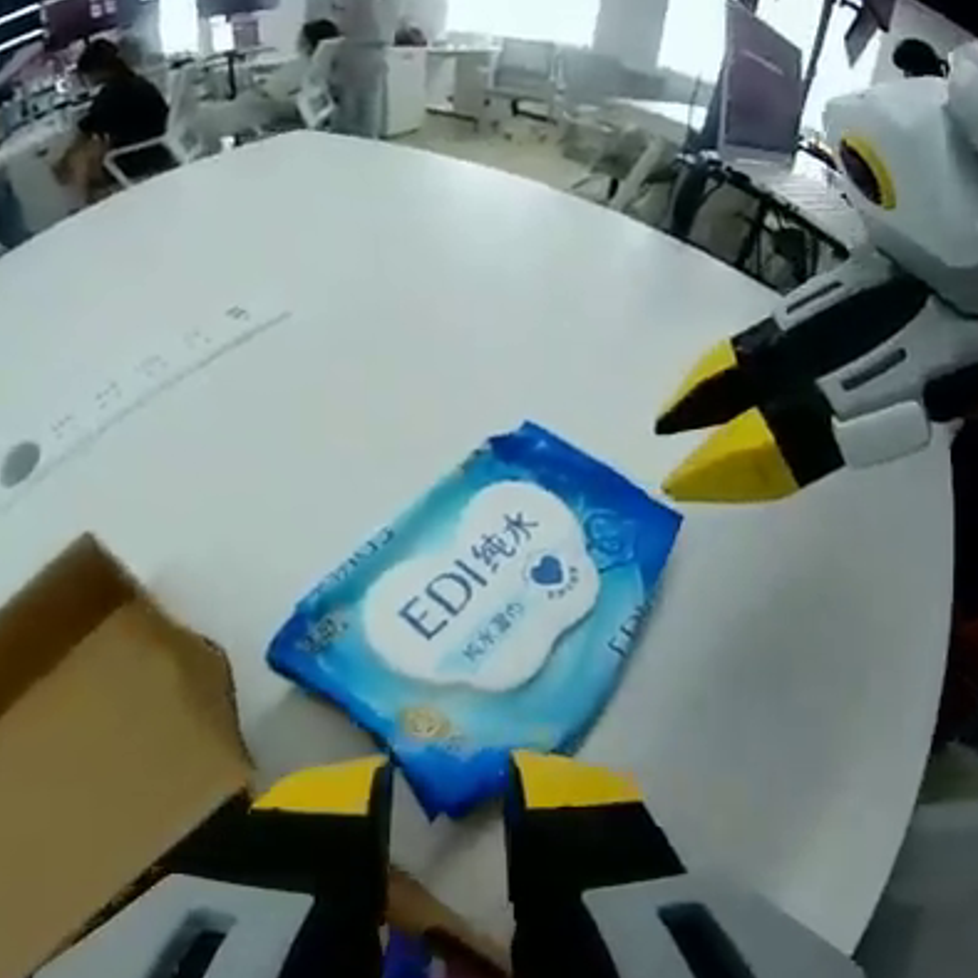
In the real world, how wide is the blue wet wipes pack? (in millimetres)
116
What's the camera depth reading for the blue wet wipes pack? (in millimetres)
204
